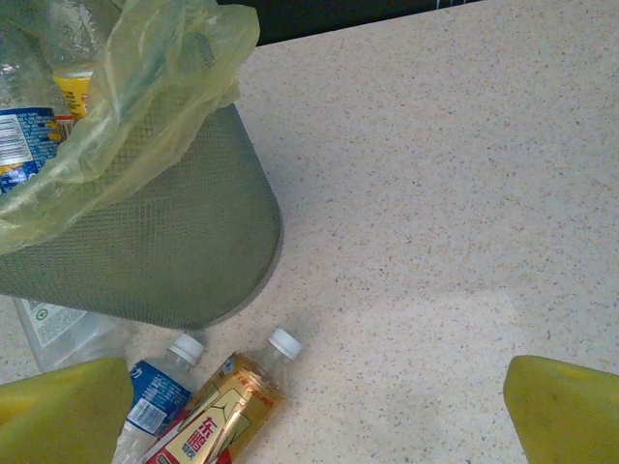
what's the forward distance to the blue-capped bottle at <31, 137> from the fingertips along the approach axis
Approximately 20.9 cm

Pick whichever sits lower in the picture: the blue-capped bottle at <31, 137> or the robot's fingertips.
The robot's fingertips

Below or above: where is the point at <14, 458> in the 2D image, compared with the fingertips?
Below

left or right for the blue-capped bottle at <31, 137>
Left

